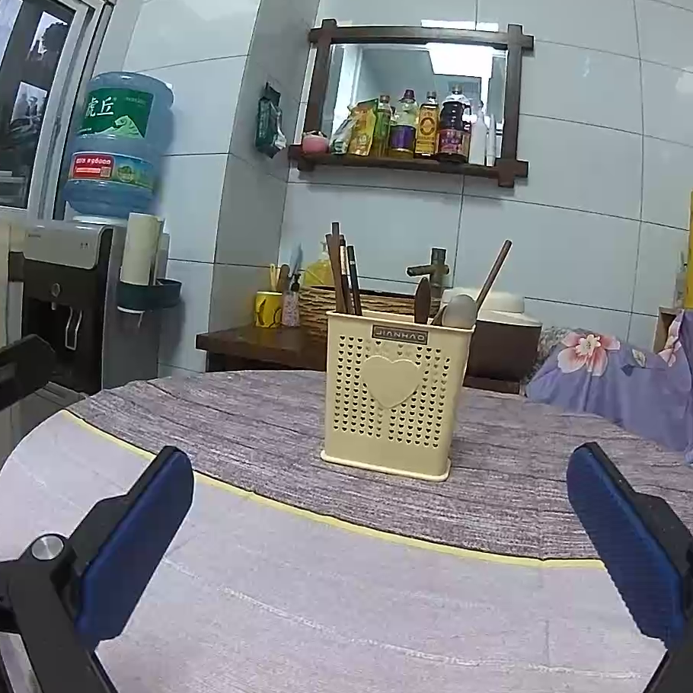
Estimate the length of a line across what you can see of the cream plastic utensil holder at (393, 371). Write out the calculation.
Real size ≈ 12.8 cm
Edge pixels: (326, 383), (457, 404)
Apparent size = √((457 - 326)² + (404 - 383)²) = 133 px
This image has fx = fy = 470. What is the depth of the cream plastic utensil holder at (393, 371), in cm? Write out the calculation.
Depth = focal length · real size / apparent size = 470 · 12.8 / 133 = 45.2 cm
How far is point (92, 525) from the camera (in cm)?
7.0
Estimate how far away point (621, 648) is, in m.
0.193
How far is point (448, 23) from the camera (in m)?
1.389
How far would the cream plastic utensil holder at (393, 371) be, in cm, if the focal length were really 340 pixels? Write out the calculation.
Depth = focal length · real size / apparent size = 340 · 12.8 / 133 = 32.7 cm
